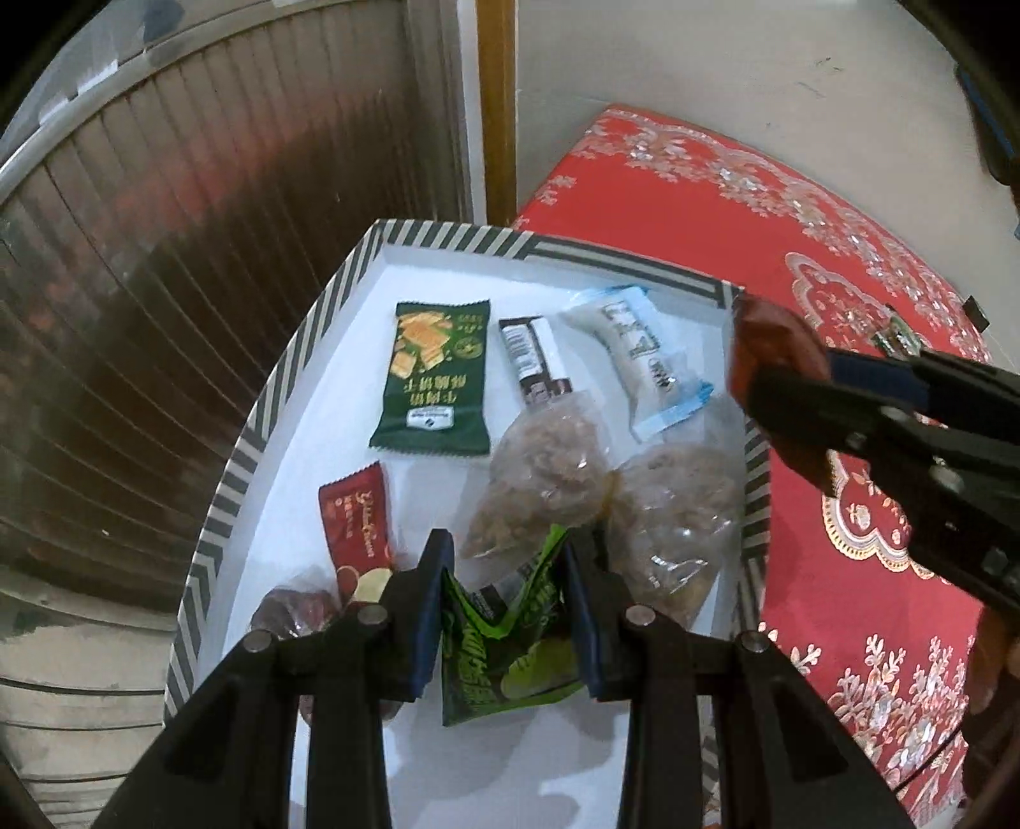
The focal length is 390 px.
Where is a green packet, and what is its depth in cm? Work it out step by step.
Pixel: (433, 393)
Edge pixels: (387, 377), (484, 377)
Span in pixels = 484 − 387 = 97 px
Real span ≈ 4.8 cm
Depth = focal length × real span ÷ span in pixels = 390 × 4.8 ÷ 97 = 19.3 cm
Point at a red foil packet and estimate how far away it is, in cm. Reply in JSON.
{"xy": [352, 505], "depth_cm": 16.1}
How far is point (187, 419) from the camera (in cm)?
23.7
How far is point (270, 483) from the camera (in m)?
0.168
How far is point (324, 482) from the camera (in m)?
0.171
